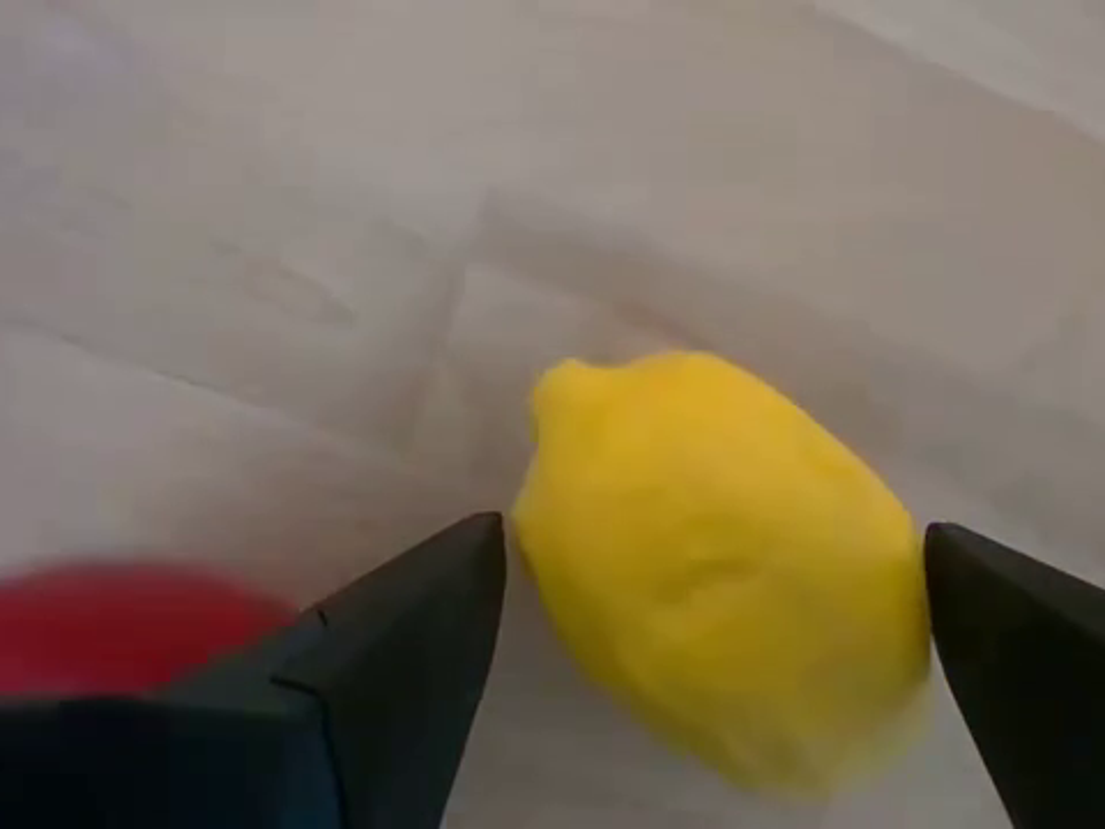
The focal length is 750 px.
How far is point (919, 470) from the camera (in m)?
0.133
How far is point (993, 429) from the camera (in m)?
0.134
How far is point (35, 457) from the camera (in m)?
0.115
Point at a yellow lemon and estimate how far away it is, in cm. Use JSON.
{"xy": [719, 565], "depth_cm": 9.5}
